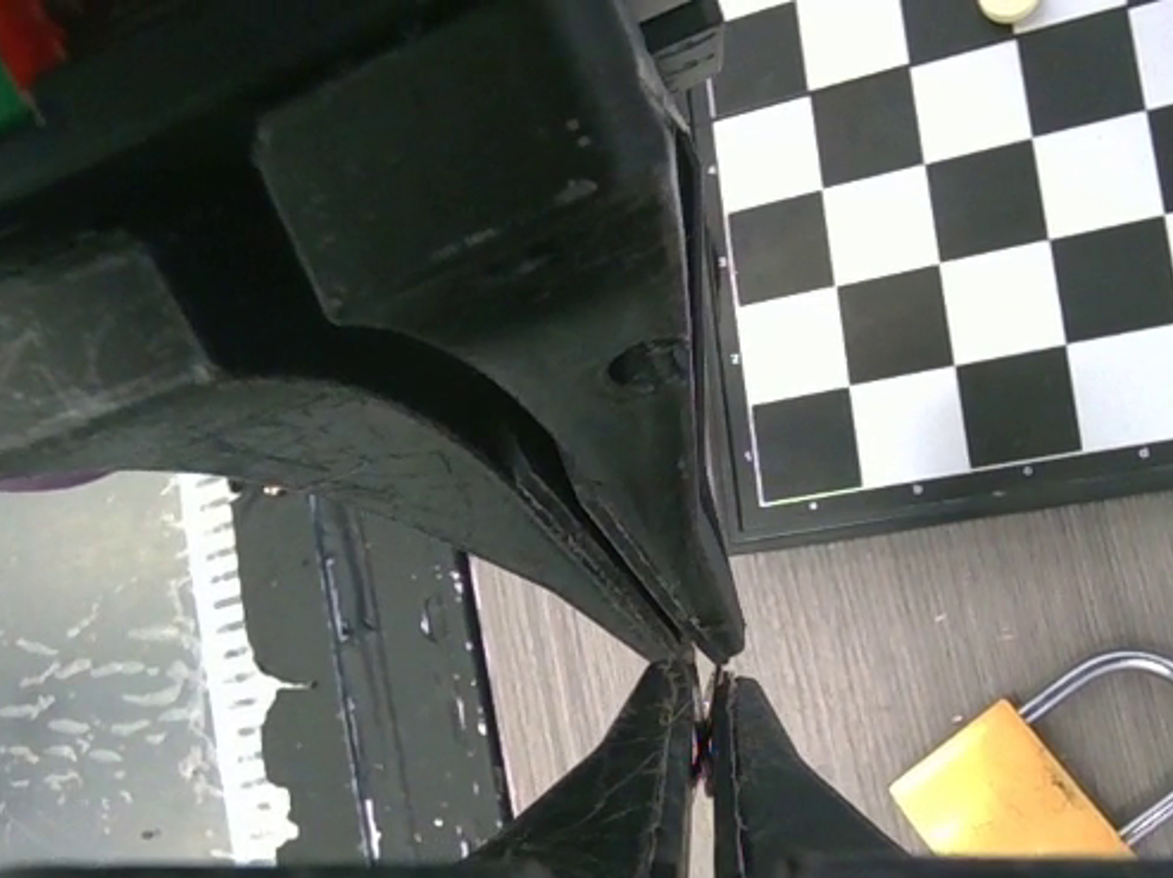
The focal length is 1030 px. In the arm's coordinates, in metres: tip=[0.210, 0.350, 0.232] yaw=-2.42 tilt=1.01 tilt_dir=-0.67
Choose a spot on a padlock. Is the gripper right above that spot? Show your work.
Padlock: pixel (990, 798)
Spot straight below the gripper: (883, 687)
Error right in the picture ≈ 0.037 m
Error up in the picture ≈ -0.035 m
Picture right, in the arm's axes = (cos(yaw), sin(yaw)) = (cos(-2.42), sin(-2.42)) = (-0.751, -0.661)
Picture up, in the arm's axes = (-sin(yaw), cos(yaw)) = (0.661, -0.751)
Move = error right · picture right + error up · picture up = 0.037 · (-0.751, -0.661) + (-0.035) · (0.661, -0.751) = (-0.051, 0.002) m
Goal = tip + move = (0.210, 0.350) + (-0.051, 0.002) = (0.159, 0.352) m
Length of the move = √((-0.051)² + 0.002²) = 0.051 m
Lined up (within 0.02 m)? 0.051 ≥ 0.02, so no
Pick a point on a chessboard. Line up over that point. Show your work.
Chessboard: pixel (1159, 243)
Spot straight below the gripper: (883, 687)
Error right in the picture ≈ 0.092 m
Error up in the picture ≈ 0.140 m
Picture right, in the arm's axes = (cos(yaw), sin(yaw)) = (cos(-2.42), sin(-2.42)) = (-0.751, -0.661)
Picture up, in the arm's axes = (-sin(yaw), cos(yaw)) = (0.661, -0.751)
Move = error right · picture right + error up · picture up = 0.092 · (-0.751, -0.661) + 0.140 · (0.661, -0.751) = (0.023, -0.166) m
Goal = tip + move = (0.210, 0.350) + (0.023, -0.166) = (0.233, 0.184) m
Length of the move = √(0.023² + (-0.166)²) = 0.168 m
Lined up before the move (within 0.02 m)? 0.168 ≥ 0.02, so no
